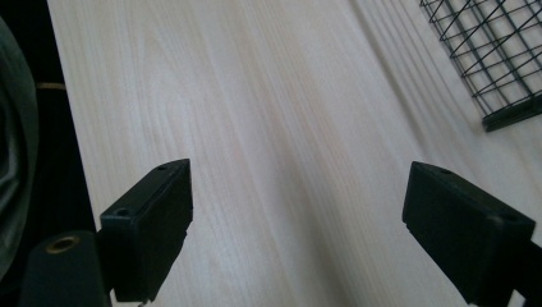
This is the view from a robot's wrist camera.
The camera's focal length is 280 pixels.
Input: Of the spot at [133, 22] and the spot at [532, 155], which sits deeper in the scene?
Output: The spot at [133, 22].
Input: Give the range difference of the spot at [508, 99] relative to the spot at [59, 247]. (in centimetres)
Output: 10 cm.
Input: Need depth of the spot at [356, 115] from the camera. (in centimetres)
Output: 17 cm.
Input: What's the z-distance of the spot at [451, 166] from the camera (centimetres)?
Output: 16 cm.
Input: Range to the spot at [467, 67] (centimetres)?
Output: 16 cm.
Input: How far apart, point to point, are the spot at [532, 155] and the spot at [451, 166] (centimetres)?
Output: 4 cm.
Input: Estimate the real-world distance between the spot at [356, 115] and the spot at [467, 67]. (in centimetres)
Output: 7 cm.
